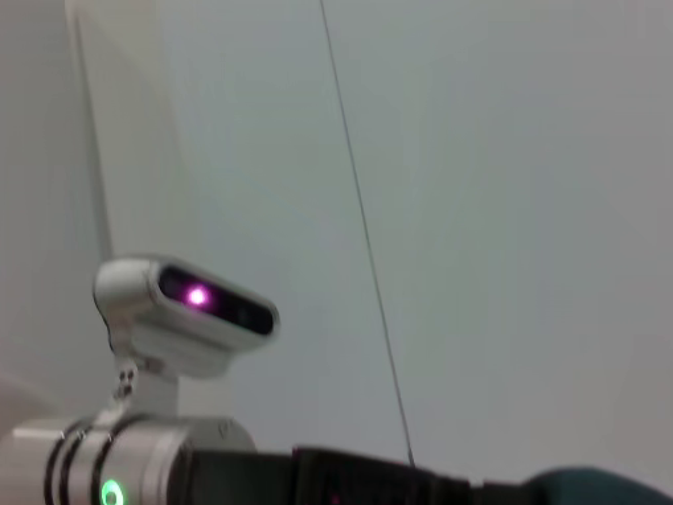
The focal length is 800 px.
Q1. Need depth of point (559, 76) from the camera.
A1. 52.8 cm

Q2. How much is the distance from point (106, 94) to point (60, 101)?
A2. 12.7 cm

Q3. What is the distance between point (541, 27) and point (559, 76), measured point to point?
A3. 3.7 cm

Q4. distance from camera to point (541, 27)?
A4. 53.6 cm

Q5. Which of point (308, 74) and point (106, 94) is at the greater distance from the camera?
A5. point (106, 94)

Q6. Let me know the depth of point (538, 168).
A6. 54.9 cm

